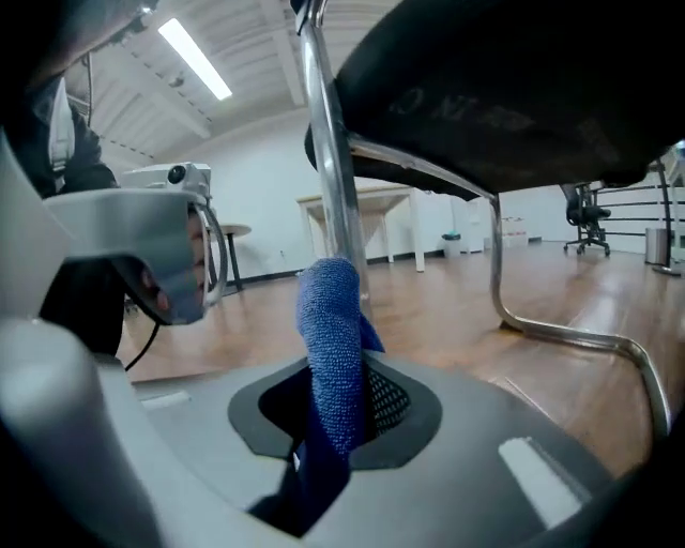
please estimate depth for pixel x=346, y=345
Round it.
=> Around 8 centimeters.
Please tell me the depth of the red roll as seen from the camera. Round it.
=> This photo doesn't show any red roll.
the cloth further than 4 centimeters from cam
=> Yes.
